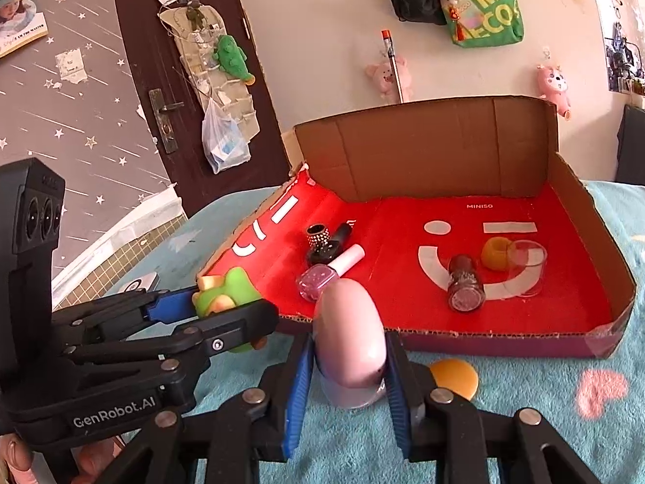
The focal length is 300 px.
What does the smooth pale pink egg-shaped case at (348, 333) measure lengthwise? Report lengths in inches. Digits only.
2.0
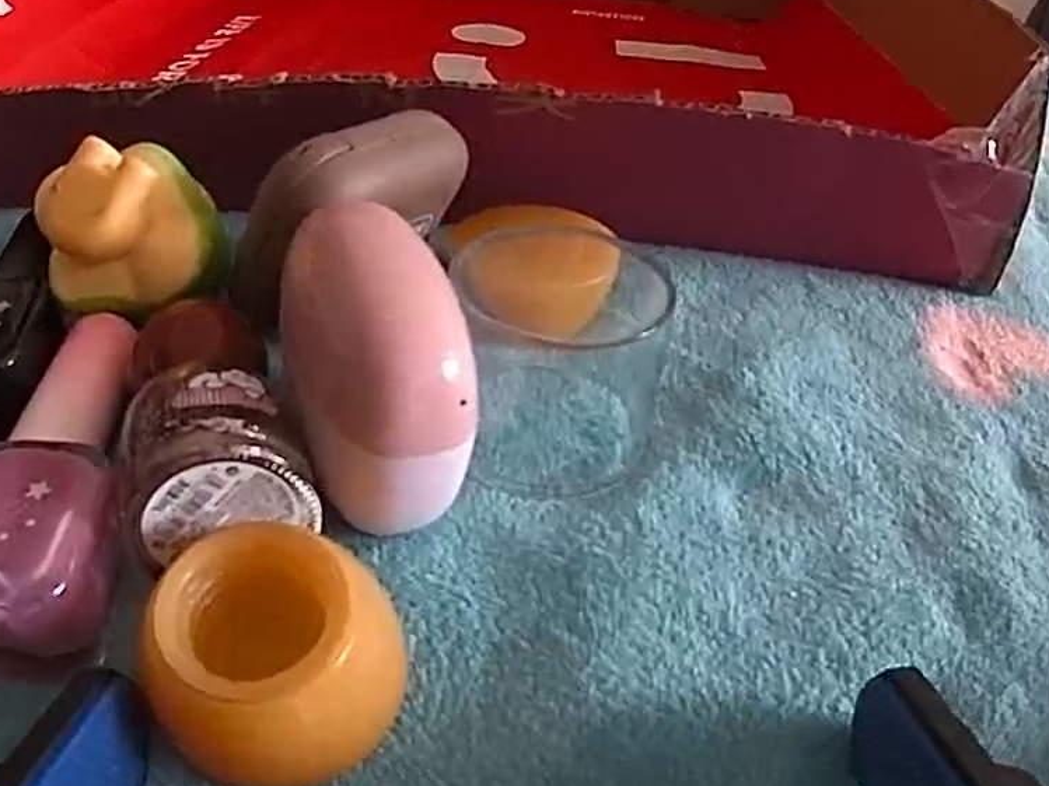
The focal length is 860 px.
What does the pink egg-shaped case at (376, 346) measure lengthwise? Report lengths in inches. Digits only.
2.1
